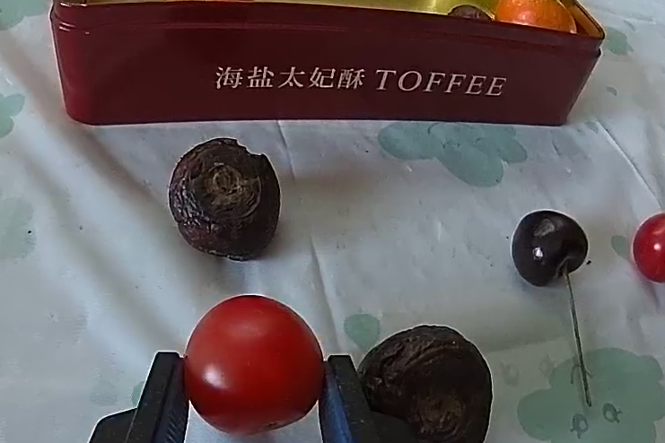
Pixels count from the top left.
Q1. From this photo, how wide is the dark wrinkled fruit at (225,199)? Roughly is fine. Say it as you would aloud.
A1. thirty-three millimetres

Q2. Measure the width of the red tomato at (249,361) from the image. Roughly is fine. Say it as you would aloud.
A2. twenty-nine millimetres

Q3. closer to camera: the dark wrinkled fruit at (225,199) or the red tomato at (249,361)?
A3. the red tomato

